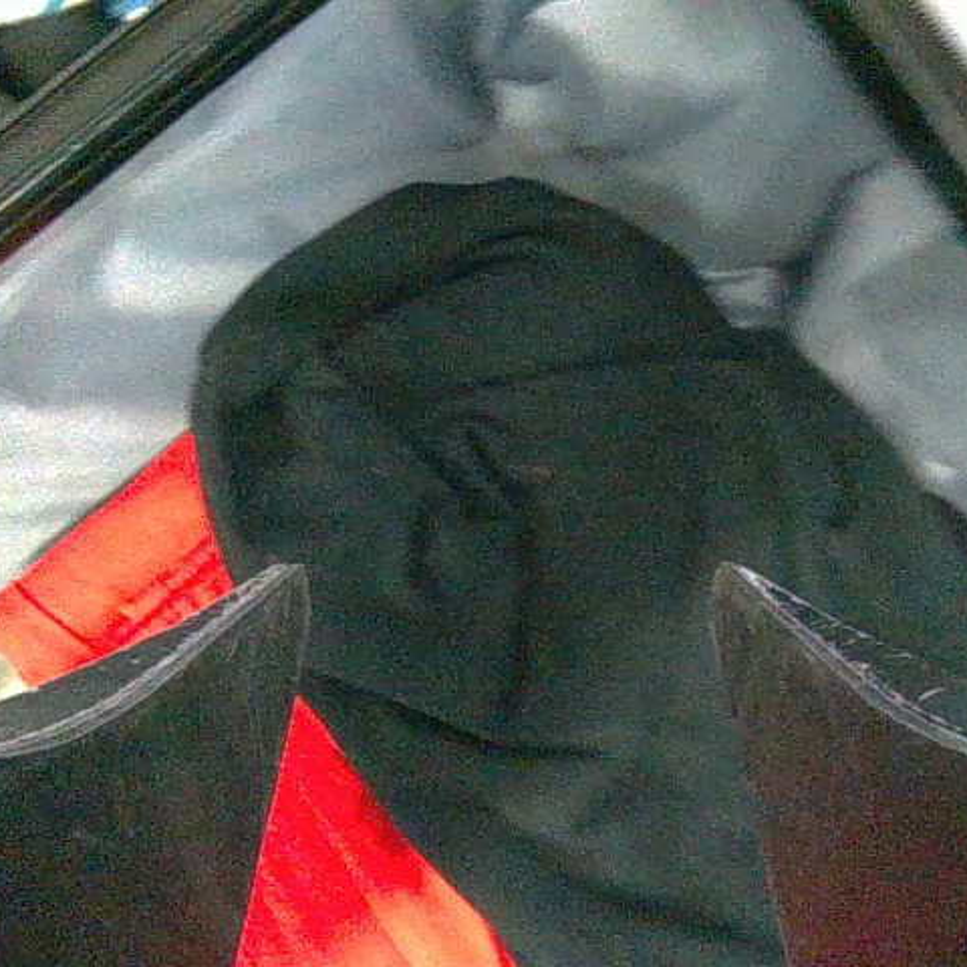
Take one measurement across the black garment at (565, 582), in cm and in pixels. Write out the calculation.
Real size: about 18.0 cm
Opposite edges: (357, 767), (806, 369)
Apparent size = sqrt((806 - 357)^2 + (767 - 369)^2) = 600 px
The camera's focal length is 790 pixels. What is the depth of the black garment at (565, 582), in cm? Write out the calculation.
Depth = focal length * real size / apparent size = 790 * 18.0 / 600 = 23.7 cm
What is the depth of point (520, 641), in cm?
21.5
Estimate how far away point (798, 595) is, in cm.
22.6
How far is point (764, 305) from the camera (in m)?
0.270
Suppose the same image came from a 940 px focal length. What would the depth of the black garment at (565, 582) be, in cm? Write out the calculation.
Depth = focal length * real size / apparent size = 940 * 18.0 / 600 = 28.2 cm
